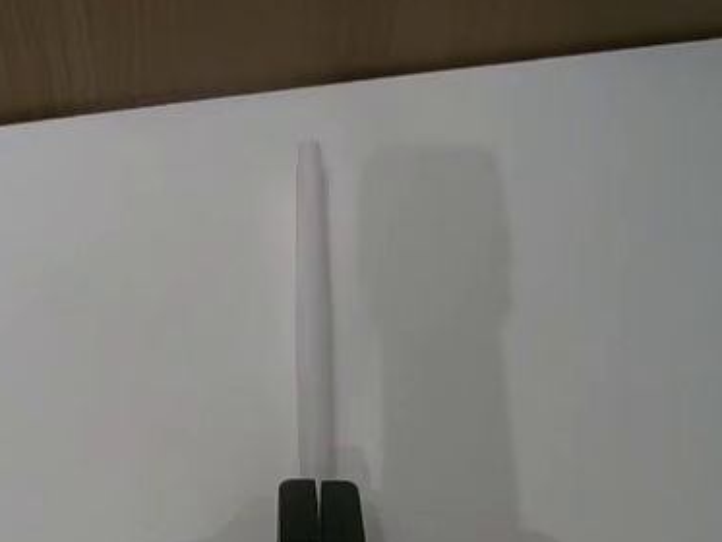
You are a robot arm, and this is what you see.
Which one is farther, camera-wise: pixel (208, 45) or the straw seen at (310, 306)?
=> pixel (208, 45)
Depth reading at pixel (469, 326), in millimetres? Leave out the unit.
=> 216
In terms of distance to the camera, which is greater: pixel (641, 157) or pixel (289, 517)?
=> pixel (641, 157)
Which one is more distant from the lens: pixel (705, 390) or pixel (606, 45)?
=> pixel (606, 45)
